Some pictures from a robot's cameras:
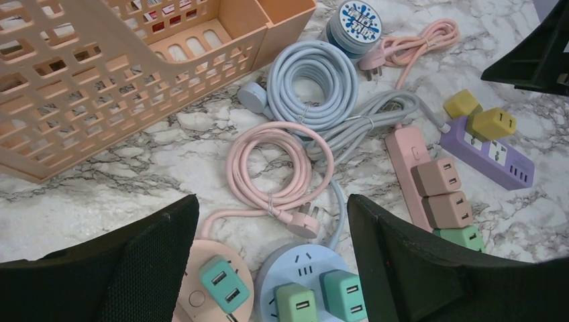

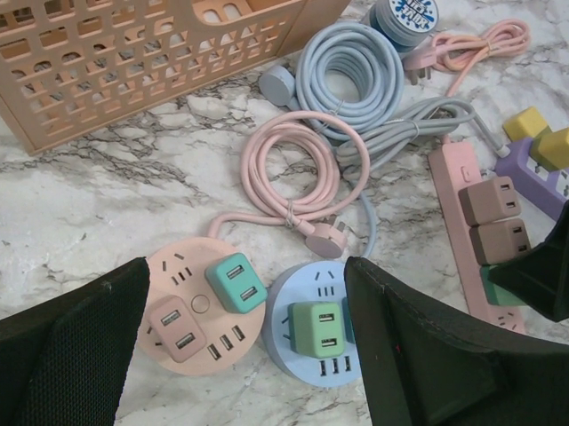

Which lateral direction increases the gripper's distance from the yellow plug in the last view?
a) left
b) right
a
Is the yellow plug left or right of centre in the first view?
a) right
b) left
a
